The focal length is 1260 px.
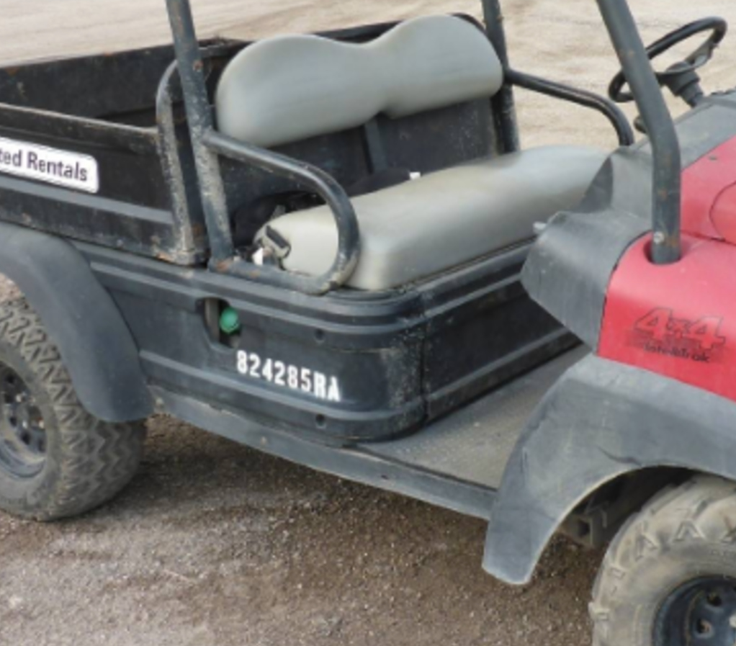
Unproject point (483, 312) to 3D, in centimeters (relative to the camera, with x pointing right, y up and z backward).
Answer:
(30, 3, -331)

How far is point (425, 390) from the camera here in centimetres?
321

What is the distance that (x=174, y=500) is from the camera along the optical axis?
4070mm

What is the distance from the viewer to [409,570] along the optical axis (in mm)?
3595

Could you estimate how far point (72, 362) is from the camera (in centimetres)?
354

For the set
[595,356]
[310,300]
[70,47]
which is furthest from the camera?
[70,47]

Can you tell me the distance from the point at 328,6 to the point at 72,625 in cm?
1680

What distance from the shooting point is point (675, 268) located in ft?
8.32

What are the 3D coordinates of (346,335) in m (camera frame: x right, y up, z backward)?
(-0.05, -0.03, -3.05)

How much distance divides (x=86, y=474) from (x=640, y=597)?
184 cm

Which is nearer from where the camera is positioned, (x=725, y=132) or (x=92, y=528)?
(x=725, y=132)

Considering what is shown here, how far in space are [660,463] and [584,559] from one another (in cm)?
116

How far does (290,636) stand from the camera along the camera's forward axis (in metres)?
3.34

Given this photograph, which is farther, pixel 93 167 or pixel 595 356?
pixel 93 167

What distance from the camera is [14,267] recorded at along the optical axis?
3.67 metres

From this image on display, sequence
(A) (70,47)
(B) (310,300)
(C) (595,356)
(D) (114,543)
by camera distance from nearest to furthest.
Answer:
(C) (595,356) < (B) (310,300) < (D) (114,543) < (A) (70,47)

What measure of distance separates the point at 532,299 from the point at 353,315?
0.45 meters

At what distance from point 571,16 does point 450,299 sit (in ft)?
49.7

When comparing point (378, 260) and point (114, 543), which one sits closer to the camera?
point (378, 260)

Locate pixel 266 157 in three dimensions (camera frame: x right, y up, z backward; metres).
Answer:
(-0.26, 0.42, -3.16)

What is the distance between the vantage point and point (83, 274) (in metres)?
3.63

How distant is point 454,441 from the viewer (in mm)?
3197

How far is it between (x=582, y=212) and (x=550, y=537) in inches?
28.2
